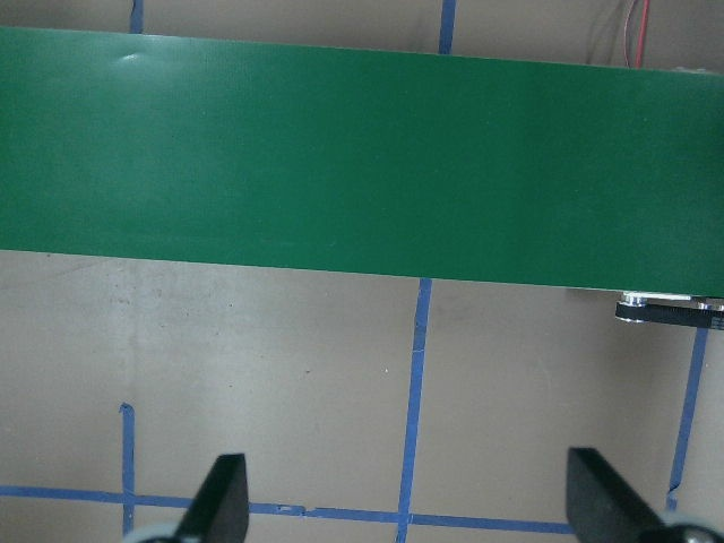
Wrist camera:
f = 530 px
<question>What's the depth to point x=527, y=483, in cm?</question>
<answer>The depth of point x=527, y=483 is 46 centimeters.</answer>
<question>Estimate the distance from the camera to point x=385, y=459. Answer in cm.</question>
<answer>Seen from the camera, point x=385, y=459 lies at a depth of 46 centimeters.</answer>
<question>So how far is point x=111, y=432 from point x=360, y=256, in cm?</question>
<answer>The distance from point x=111, y=432 to point x=360, y=256 is 28 centimeters.</answer>
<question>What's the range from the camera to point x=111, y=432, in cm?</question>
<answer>The distance from the camera to point x=111, y=432 comes out to 45 centimeters.</answer>
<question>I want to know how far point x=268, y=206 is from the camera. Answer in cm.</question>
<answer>The distance from the camera to point x=268, y=206 comes out to 35 centimeters.</answer>
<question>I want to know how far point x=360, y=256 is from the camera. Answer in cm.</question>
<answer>Relative to the camera, point x=360, y=256 sits at a depth of 36 centimeters.</answer>
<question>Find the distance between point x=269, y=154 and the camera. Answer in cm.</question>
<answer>The camera is separated from point x=269, y=154 by 35 centimeters.</answer>
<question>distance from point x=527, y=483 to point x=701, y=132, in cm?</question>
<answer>In the real scene, point x=527, y=483 and point x=701, y=132 are separated by 31 centimeters, point to point.</answer>
